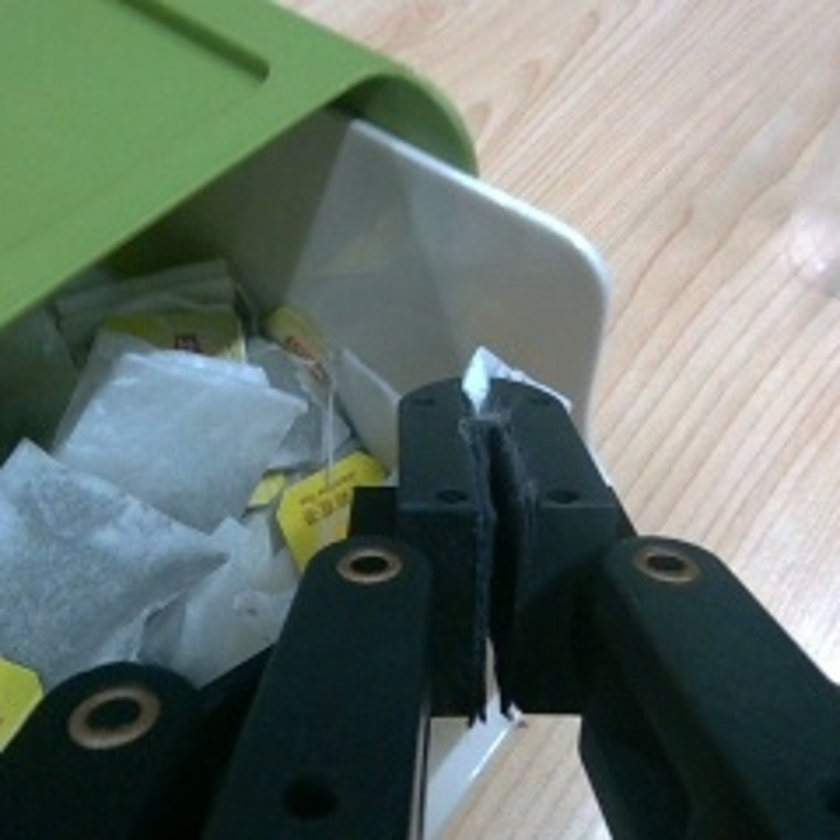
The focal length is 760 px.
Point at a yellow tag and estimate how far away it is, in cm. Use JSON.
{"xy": [316, 498], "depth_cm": 16.6}
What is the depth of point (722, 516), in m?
0.214
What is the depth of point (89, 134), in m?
0.111
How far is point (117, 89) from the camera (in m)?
0.117
